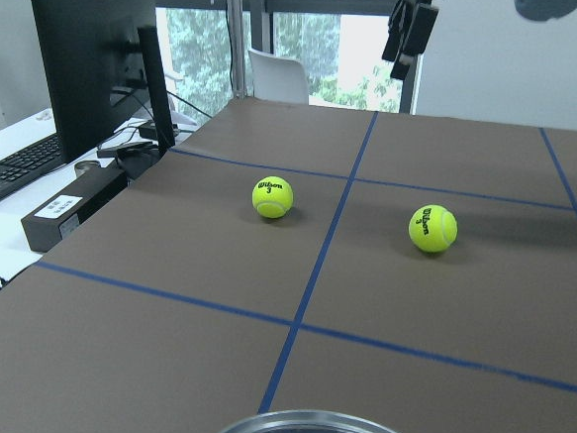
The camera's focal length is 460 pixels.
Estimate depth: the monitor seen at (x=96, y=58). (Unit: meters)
0.916

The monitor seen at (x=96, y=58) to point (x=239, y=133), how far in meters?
0.340

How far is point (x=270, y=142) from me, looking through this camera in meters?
1.043

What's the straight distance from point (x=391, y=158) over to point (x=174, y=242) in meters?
0.504

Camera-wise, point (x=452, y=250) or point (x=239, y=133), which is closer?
point (x=452, y=250)

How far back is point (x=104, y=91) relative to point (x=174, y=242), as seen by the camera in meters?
0.245

